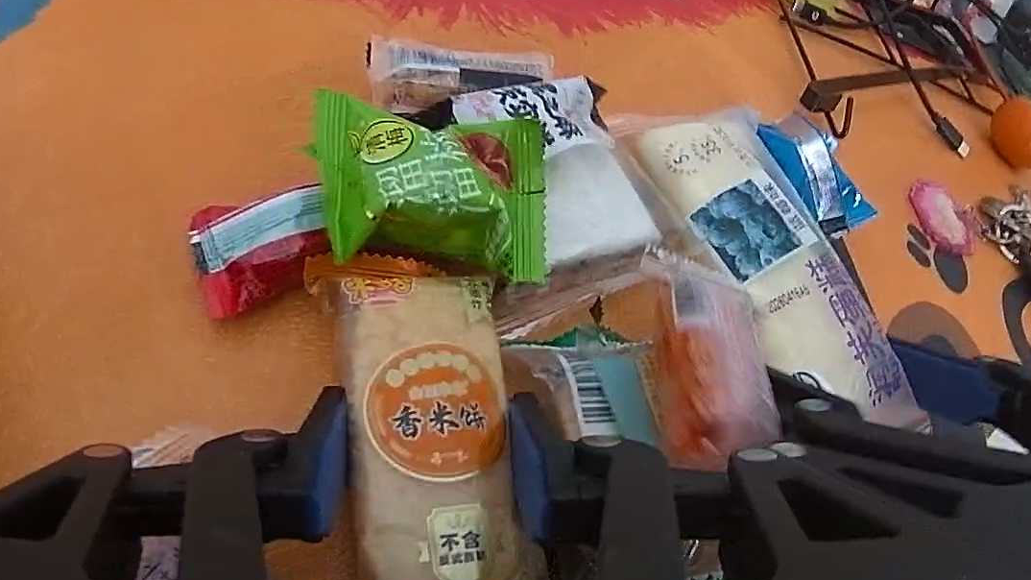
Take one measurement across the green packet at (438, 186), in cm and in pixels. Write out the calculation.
Actual span ≈ 5.7 cm
Edges: (319, 174), (545, 198)
Span in the image = sqrt((545 - 319)^2 + (198 - 174)^2) = 227 px
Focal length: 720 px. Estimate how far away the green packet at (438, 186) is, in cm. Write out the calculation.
Distance = focal length * actual span / span in the image = 720 * 5.7 / 227 = 18.1 cm
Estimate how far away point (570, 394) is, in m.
0.15
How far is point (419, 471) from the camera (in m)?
0.13
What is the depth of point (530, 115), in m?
0.20
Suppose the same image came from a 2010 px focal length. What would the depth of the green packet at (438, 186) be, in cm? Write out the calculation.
Distance = focal length * actual span / span in the image = 2010 * 5.7 / 227 = 50.5 cm
